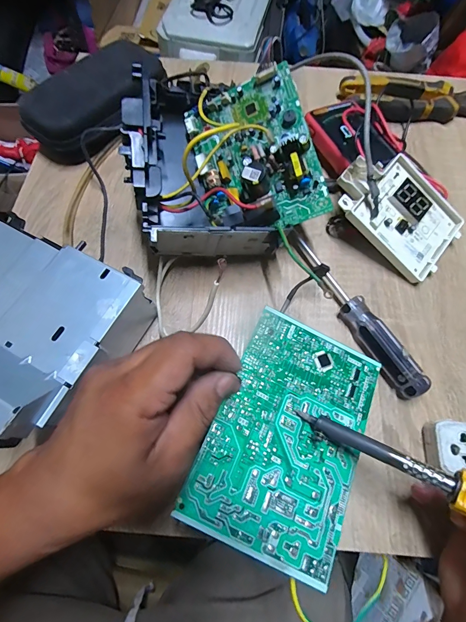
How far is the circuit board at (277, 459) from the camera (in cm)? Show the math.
Endpoints: (340, 343), (244, 553)
Actual size ≈ 18.0 cm
Size in pixels = √((340 - 244)² + (553 - 343)²) = 231 px
Focal length ≈ 330 px
Depth = focal length · actual size / size in pixels = 330 · 18.0 / 231 = 25.7 cm
